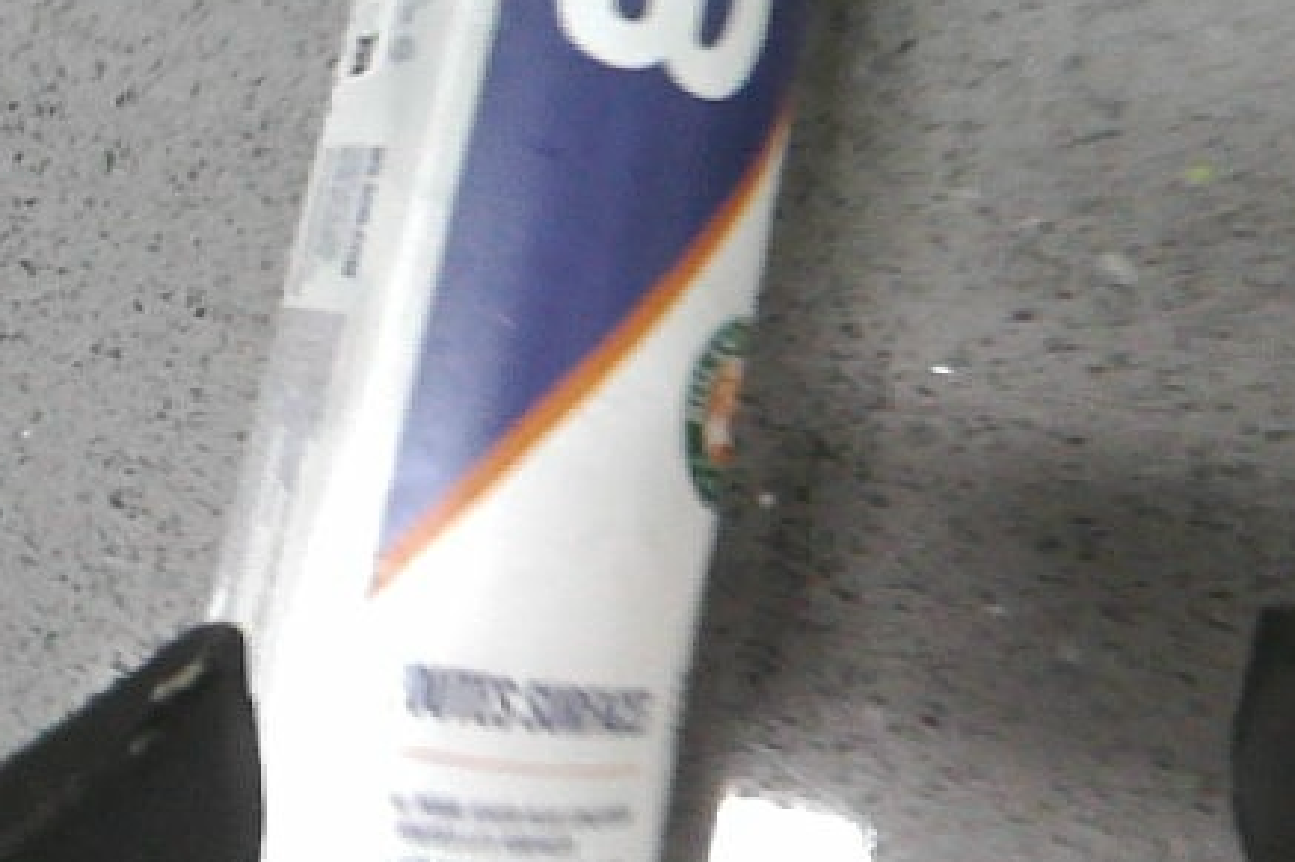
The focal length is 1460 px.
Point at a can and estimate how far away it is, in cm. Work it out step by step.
Pixel: (472, 540)
Edge pixels: (275, 355), (730, 436)
Apparent size = √((730 - 275)² + (436 - 355)²) = 462 px
Actual size ≈ 6.8 cm
Depth = focal length · actual size / apparent size = 1460 · 6.8 / 462 = 21.5 cm
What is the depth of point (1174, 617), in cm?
25.5
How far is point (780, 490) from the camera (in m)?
0.267
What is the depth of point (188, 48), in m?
0.295
